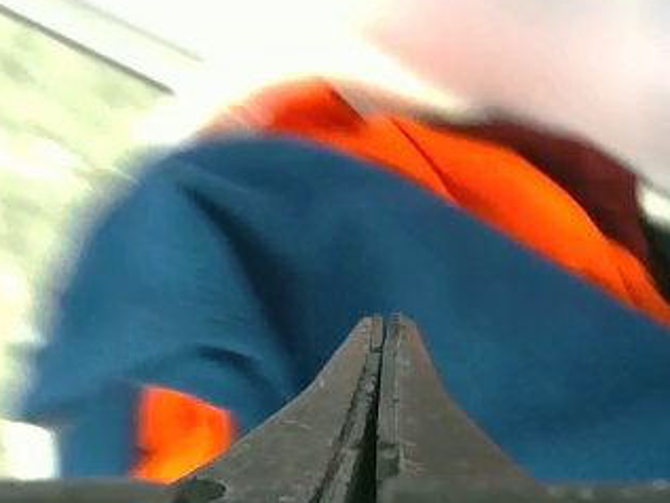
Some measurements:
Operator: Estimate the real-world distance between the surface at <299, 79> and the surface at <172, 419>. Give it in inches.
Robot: Roughly 6.8 in
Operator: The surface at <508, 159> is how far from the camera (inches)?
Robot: Roughly 12.4 in
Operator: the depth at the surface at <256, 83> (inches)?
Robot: Roughly 14.9 in
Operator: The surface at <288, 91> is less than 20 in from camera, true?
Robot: Yes
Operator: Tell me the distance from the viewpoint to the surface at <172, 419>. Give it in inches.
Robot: Roughly 10.6 in
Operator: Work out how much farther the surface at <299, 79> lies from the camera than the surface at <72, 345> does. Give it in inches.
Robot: Roughly 3.5 in
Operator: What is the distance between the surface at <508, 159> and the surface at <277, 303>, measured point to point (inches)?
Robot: Roughly 4.2 in
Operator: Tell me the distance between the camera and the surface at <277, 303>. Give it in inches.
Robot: Roughly 11.0 in
